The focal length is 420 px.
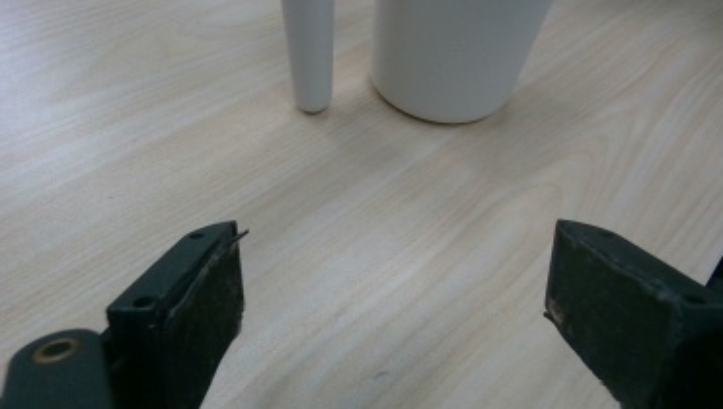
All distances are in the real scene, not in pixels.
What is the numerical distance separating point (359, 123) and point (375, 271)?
0.078 m

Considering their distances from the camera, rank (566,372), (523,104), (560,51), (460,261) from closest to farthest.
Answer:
(566,372) → (460,261) → (523,104) → (560,51)

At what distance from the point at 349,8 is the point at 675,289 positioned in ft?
0.810

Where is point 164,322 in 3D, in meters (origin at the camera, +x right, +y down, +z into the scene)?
(-0.029, 0.017, 0.061)

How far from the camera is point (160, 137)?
17.6 centimetres

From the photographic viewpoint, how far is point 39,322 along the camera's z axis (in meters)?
0.123

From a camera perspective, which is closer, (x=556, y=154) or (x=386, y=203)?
(x=386, y=203)

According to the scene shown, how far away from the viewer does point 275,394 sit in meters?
0.116

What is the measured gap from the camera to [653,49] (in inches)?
10.55

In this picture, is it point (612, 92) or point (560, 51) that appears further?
point (560, 51)

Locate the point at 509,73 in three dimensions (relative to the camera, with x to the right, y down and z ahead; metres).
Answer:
(0.064, -0.057, 0.183)

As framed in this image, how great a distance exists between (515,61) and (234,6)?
0.168 meters

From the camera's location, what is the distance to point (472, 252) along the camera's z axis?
0.153 m

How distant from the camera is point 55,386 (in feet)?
0.165

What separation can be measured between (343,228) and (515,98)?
12.5 cm

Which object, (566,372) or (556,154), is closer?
(566,372)

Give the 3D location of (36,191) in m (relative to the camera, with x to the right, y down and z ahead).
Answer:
(-0.119, -0.005, 0.152)

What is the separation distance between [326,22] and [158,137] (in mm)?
84

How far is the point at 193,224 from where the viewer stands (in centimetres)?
15.0

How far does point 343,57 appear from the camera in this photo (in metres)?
0.228

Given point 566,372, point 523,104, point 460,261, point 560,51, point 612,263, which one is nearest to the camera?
point 612,263

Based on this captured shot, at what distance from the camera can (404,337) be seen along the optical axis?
0.427 feet

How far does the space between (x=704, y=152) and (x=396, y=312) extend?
180 mm
